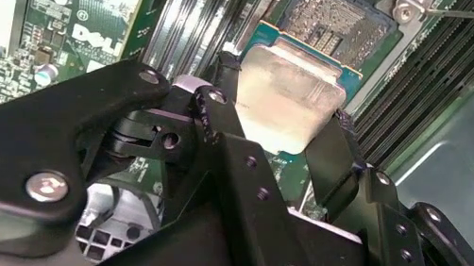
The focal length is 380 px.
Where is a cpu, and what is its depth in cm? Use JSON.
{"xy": [287, 100], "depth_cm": 14.5}
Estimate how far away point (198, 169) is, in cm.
9.5
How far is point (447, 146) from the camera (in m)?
0.211
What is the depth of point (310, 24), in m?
0.179
